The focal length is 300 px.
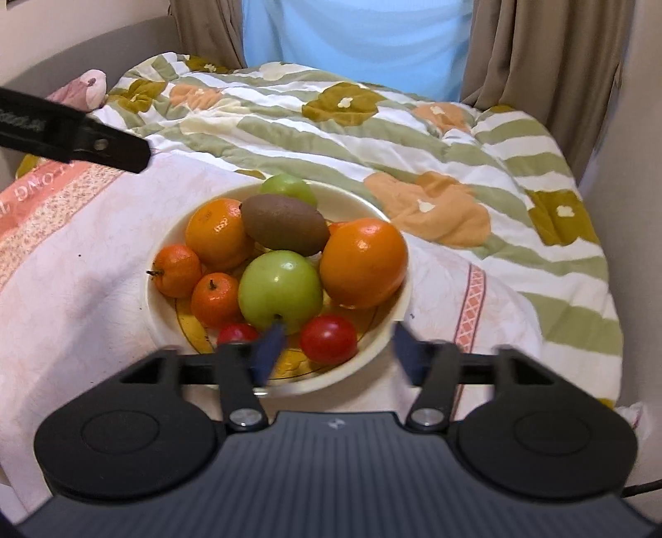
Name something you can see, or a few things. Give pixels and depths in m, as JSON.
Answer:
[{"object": "pink-and-white cloth", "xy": [75, 265], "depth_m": 0.241}, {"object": "big green apple", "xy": [280, 292], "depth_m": 0.181}, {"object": "brown kiwi", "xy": [284, 224], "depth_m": 0.207}]

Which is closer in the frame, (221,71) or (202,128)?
(202,128)

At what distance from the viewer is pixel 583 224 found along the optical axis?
0.54 metres

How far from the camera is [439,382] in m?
0.07

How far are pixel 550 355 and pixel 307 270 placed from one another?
0.42 meters

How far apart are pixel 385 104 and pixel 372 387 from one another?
81.6cm

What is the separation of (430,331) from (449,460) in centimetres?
18.5

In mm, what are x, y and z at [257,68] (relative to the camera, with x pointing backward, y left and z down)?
(-1227, 362, -868)

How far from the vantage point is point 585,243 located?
1.618 feet

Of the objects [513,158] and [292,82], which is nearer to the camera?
[513,158]

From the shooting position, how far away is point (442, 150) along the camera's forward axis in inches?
27.76

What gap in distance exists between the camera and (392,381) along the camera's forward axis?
0.19 m

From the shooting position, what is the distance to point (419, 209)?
0.60m

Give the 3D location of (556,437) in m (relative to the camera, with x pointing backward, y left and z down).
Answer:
(-0.041, -0.044, 0.036)

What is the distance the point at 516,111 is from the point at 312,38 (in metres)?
1.01

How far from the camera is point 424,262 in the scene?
0.880 feet

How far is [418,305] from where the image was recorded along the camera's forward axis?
0.24m

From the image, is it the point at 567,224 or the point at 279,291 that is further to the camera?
the point at 567,224
